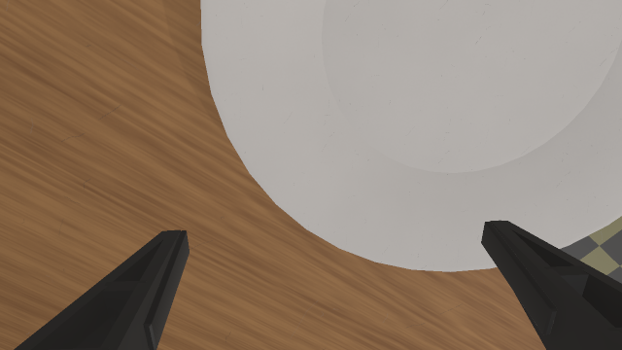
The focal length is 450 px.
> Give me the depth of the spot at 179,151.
23.7 cm from the camera.
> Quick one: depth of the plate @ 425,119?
Around 22.5 cm.
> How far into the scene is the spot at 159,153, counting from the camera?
Looks like 23.7 cm.
